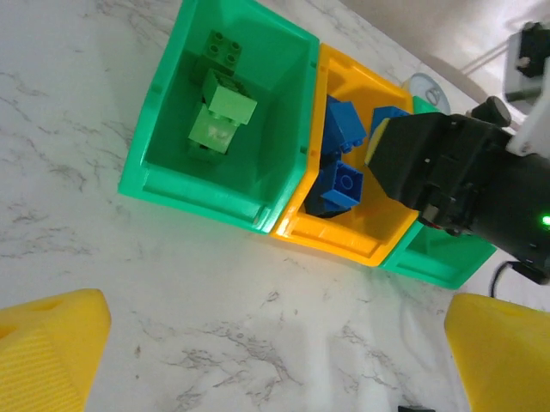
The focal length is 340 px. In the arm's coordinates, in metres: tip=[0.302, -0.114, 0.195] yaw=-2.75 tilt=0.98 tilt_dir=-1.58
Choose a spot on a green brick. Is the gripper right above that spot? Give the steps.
Green brick: pixel (220, 55)
Spot straight below the gripper: (150, 318)
Error right in the picture ~ 0.020 m
Error up in the picture ~ 0.219 m
Picture right, in the arm's axes = (cos(yaw), sin(yaw)) = (cos(-2.75), sin(-2.75)) = (-0.924, -0.382)
Picture up, in the arm's axes = (-sin(yaw), cos(yaw)) = (0.382, -0.924)
Move = error right * picture right + error up * picture up = 0.020 * (-0.924, -0.382) + 0.219 * (0.382, -0.924) = (0.065, -0.210) m
Target = tip + move = (0.302, -0.114) + (0.065, -0.210) = (0.367, -0.324) m
Length of the move = sqrt(0.065**2 + (-0.210)**2) = 0.220 m
Lined up (within 0.02 m)? 0.220 >= 0.02, so no
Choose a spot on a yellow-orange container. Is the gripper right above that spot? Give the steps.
Yellow-orange container: pixel (362, 235)
Spot straight below the gripper: (150, 318)
Error right in the picture ~ 0.166 m
Error up in the picture ~ 0.077 m
Picture right, in the arm's axes = (cos(yaw), sin(yaw)) = (cos(-2.75), sin(-2.75)) = (-0.924, -0.382)
Picture up, in the arm's axes = (-sin(yaw), cos(yaw)) = (0.382, -0.924)
Move = error right * picture right + error up * picture up = 0.166 * (-0.924, -0.382) + 0.077 * (0.382, -0.924) = (-0.124, -0.135) m
Target = tip + move = (0.302, -0.114) + (-0.124, -0.135) = (0.178, -0.249) m
Length of the move = sqrt((-0.124)**2 + (-0.135)**2) = 0.183 m
Lined up (within 0.02 m)? 0.183 >= 0.02, so no
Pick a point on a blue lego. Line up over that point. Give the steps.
Blue lego: pixel (345, 132)
Spot straight below the gripper: (150, 318)
Error right in the picture ~ 0.133 m
Error up in the picture ~ 0.163 m
Picture right, in the arm's axes = (cos(yaw), sin(yaw)) = (cos(-2.75), sin(-2.75)) = (-0.924, -0.382)
Picture up, in the arm's axes = (-sin(yaw), cos(yaw)) = (0.382, -0.924)
Move = error right * picture right + error up * picture up = 0.133 * (-0.924, -0.382) + 0.163 * (0.382, -0.924) = (-0.061, -0.201) m
Target = tip + move = (0.302, -0.114) + (-0.061, -0.201) = (0.241, -0.315) m
Length of the move = sqrt((-0.061)**2 + (-0.201)**2) = 0.210 m
Lined up to begin with (within 0.02 m)? 0.210 >= 0.02, so no
